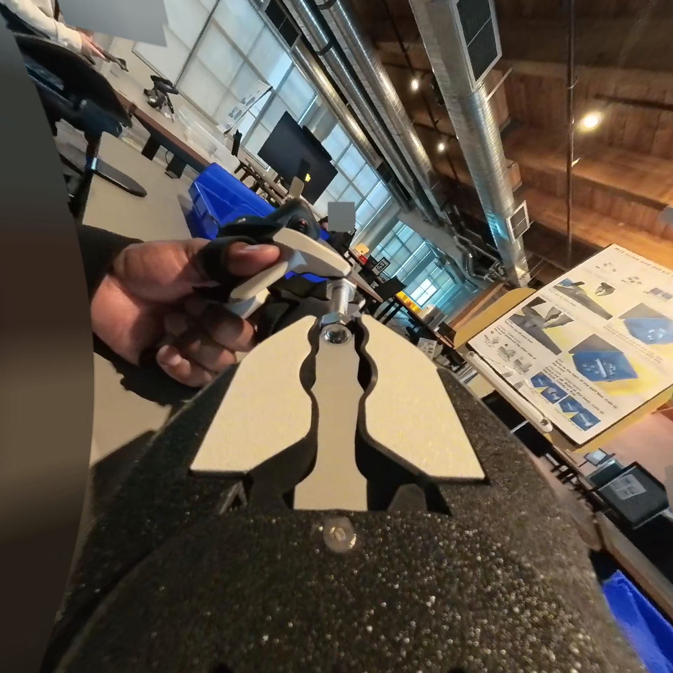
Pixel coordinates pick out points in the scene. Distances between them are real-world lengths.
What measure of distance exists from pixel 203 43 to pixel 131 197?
6754mm

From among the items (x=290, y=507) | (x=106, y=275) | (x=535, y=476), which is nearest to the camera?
(x=535, y=476)

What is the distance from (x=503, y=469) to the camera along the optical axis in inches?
2.48

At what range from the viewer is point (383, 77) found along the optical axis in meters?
4.166

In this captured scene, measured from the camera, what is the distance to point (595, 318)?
601 millimetres

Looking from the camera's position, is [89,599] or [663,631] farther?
[663,631]

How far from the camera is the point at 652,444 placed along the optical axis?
406.5cm

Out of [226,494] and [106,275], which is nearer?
[226,494]

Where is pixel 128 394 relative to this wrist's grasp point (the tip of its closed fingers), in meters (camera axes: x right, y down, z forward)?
(-0.140, 0.050, 0.047)

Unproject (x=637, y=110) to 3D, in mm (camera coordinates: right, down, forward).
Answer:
(2712, -2033, 2544)

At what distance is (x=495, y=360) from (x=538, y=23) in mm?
3661

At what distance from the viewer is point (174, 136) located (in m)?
1.464

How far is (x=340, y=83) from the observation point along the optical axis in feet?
15.379

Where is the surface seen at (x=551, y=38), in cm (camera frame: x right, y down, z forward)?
(181.8, -252.8, 239.1)

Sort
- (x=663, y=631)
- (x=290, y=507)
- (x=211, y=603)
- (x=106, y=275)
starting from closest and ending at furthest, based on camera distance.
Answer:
(x=211, y=603)
(x=106, y=275)
(x=290, y=507)
(x=663, y=631)

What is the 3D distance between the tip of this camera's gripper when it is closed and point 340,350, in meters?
0.416

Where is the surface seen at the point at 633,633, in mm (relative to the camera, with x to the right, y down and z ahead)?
(243, 243, 231)

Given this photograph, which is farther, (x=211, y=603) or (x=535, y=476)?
(x=535, y=476)

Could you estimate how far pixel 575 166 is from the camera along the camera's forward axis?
315.7 cm

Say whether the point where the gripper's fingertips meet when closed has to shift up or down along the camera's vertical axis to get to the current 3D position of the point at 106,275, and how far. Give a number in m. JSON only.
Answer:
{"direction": "up", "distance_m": 0.028}

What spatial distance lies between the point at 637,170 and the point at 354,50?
375.6 cm

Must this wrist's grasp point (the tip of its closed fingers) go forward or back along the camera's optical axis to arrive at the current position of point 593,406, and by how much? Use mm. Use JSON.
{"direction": "forward", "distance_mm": 391}

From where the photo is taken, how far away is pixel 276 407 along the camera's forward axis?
77 millimetres

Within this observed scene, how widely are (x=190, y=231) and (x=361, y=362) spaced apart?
50.1 cm

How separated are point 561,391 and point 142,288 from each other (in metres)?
0.706

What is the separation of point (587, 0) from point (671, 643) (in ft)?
12.532

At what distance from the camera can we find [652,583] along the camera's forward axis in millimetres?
1151
